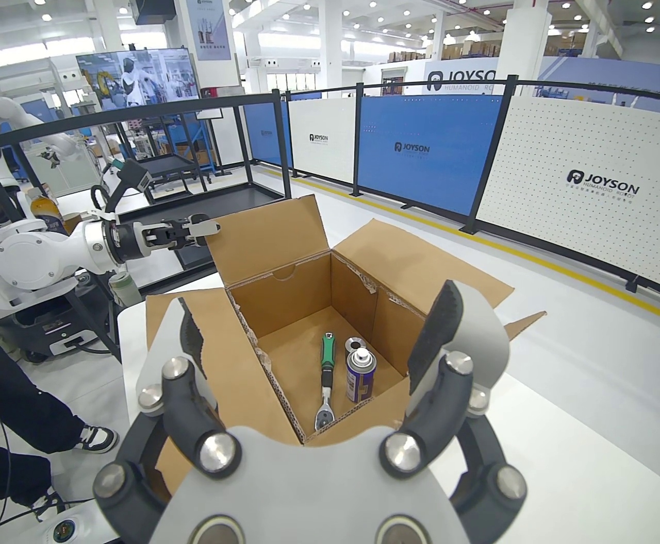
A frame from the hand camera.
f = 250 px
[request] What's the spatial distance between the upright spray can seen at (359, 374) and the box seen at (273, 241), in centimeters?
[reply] Around 27.8 cm
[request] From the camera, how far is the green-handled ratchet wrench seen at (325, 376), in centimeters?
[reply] Around 43.2 cm
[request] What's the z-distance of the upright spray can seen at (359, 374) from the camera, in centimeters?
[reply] Around 35.4 cm
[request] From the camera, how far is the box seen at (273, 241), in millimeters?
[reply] Around 477 mm
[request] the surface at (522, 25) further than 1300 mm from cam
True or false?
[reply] True
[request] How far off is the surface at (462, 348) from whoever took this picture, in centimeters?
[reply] Around 7.9 cm
